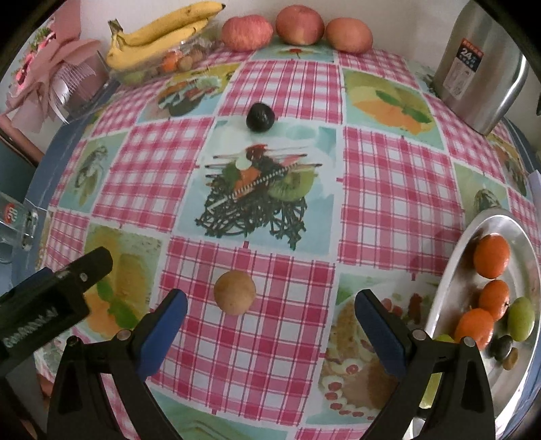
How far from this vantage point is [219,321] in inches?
5.03

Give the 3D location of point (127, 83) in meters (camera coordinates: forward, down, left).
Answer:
(0.228, -0.264, 0.250)

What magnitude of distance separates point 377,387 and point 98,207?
30.4cm

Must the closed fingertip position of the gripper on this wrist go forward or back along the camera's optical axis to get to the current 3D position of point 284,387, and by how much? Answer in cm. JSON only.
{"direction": "back", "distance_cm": 2.0}

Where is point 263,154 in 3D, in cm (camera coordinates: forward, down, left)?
(16.1, -6.4, 0.5)

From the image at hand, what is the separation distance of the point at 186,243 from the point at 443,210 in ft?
0.700

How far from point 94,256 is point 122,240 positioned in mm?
64

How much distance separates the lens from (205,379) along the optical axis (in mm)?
114

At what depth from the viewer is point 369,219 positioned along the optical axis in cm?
13.7

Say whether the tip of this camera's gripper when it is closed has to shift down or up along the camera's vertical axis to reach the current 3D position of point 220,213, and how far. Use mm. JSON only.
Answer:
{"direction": "up", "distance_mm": 51}

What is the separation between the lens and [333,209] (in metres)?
0.142

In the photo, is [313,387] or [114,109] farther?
[114,109]

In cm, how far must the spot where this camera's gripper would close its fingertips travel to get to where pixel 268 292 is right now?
0.4

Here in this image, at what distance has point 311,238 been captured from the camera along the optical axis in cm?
13.8

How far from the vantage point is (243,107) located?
0.591 feet

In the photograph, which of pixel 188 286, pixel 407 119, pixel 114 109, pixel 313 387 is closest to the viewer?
pixel 313 387

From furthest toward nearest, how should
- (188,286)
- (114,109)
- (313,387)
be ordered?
(114,109)
(188,286)
(313,387)

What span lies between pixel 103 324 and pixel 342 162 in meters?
0.255

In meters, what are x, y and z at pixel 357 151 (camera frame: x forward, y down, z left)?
(0.153, -0.068, -0.074)

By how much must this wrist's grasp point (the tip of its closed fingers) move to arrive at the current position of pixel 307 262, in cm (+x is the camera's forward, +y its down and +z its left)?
(0.4, -1.7, -2.4)

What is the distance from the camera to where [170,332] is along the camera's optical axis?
0.082 meters

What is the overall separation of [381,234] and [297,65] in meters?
0.225

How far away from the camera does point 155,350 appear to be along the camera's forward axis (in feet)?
0.218

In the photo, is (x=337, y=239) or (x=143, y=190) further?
(x=143, y=190)

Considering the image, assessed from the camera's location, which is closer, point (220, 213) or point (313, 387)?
point (313, 387)

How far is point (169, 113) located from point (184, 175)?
104 millimetres

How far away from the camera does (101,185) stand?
0.178 m
